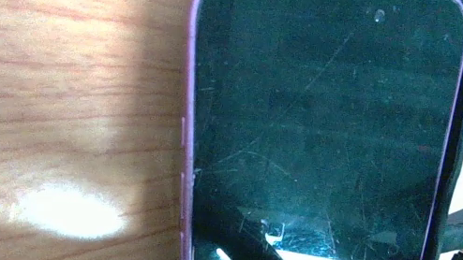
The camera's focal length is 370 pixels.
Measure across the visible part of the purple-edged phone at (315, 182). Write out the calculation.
Actual size ≈ 7.1 cm
Opposite edges: (183, 174), (449, 192)
Size in the image = √((449 − 183)² + (192 − 174)²) = 267 px
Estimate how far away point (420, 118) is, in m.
0.091
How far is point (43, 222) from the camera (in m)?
0.073
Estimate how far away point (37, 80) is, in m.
0.066
